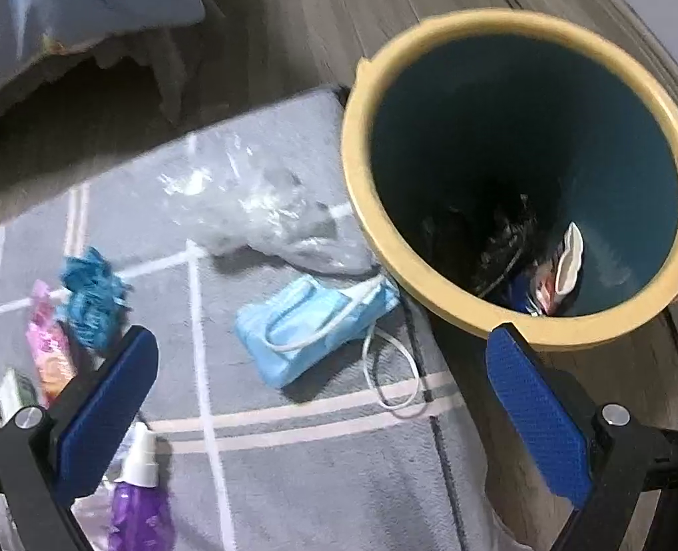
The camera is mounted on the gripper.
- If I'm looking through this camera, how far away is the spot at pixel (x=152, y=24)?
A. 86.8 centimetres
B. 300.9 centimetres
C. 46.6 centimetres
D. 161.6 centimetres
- C
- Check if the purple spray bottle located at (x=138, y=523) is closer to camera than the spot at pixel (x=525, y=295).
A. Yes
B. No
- A
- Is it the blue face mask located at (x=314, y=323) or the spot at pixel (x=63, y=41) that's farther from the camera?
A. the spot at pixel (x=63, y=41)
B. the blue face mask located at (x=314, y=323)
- A
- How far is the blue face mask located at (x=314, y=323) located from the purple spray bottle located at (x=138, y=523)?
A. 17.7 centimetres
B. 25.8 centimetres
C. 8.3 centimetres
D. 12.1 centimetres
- A
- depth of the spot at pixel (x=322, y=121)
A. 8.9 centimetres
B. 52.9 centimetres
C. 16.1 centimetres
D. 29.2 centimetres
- D
